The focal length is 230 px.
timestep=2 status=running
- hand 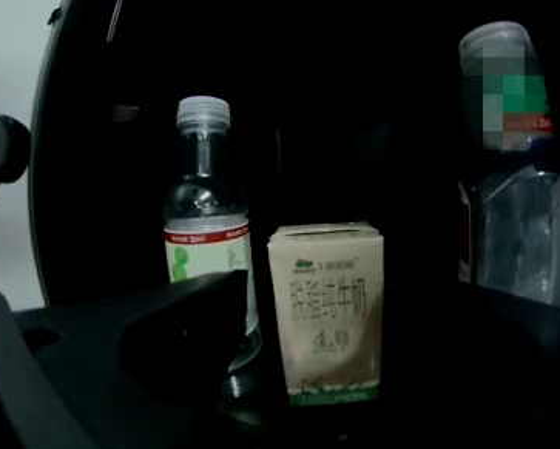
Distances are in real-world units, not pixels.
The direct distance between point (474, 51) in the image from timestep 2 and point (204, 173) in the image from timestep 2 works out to one hundred eighty-five millimetres.
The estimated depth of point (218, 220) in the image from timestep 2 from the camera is one hundred fifty-six millimetres.
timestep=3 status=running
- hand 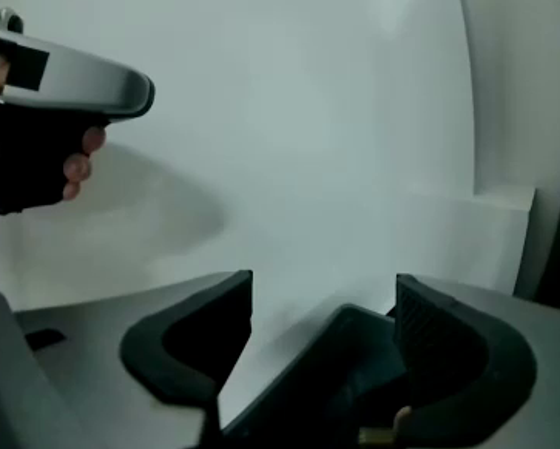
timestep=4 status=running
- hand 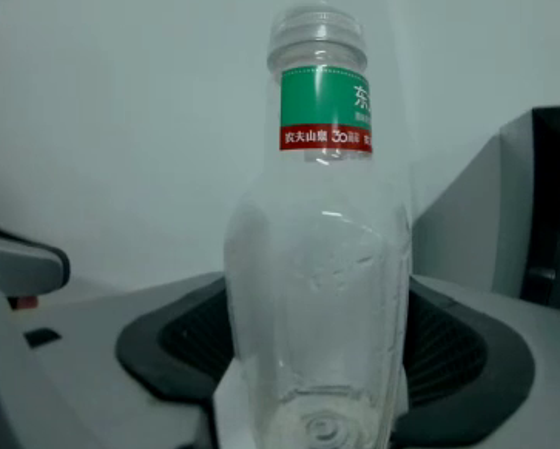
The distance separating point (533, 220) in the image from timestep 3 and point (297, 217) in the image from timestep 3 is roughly four hundred sixty-eight millimetres.
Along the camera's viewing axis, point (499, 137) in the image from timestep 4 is three hundred one millimetres out.
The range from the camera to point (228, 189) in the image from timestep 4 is three hundred thirty-five millimetres.
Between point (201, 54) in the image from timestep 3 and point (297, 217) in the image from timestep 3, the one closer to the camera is point (201, 54) in the image from timestep 3.
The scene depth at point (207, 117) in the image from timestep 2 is one hundred fifty-five millimetres.
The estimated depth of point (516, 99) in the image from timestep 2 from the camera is sixty-three millimetres.
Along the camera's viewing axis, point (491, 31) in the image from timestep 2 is fifty-eight millimetres out.
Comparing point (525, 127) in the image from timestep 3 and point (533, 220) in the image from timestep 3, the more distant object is point (533, 220) in the image from timestep 3.
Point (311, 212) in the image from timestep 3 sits three hundred fifty-three millimetres from the camera.
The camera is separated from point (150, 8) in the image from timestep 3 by one hundred sixty-seven millimetres.
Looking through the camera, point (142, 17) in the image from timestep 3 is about one hundred sixty-eight millimetres away.
